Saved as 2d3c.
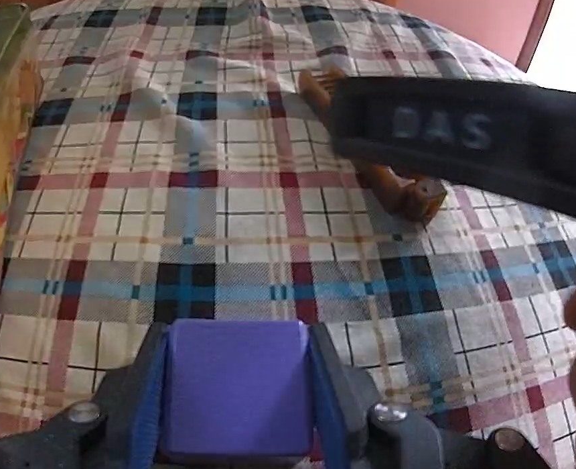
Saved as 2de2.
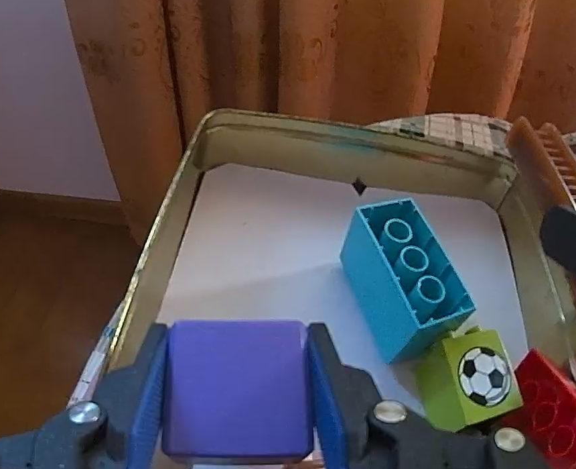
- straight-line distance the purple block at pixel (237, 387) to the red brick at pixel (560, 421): 5.1 in
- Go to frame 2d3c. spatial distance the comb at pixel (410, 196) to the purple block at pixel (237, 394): 4.1 in
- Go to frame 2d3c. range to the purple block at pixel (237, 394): 3.9 in
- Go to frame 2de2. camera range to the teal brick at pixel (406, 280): 6.7 in
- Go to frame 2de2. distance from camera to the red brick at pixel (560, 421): 4.9 in
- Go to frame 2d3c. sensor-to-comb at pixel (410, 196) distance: 6.4 in
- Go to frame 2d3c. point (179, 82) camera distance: 8.3 in
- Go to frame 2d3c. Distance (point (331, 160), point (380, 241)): 1.8 in
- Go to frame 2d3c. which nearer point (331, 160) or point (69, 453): Point (69, 453)
